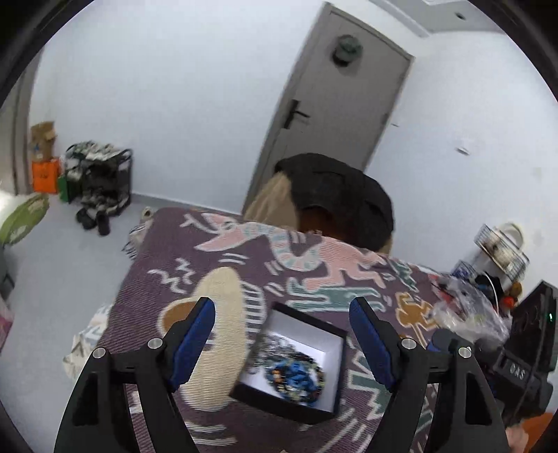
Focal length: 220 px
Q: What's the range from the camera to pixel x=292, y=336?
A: The depth is 27.0 cm.
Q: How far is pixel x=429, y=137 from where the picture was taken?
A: Roughly 102.0 cm.
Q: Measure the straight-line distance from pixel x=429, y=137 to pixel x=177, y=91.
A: About 173.4 cm, straight-line.
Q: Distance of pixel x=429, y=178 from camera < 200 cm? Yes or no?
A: Yes.
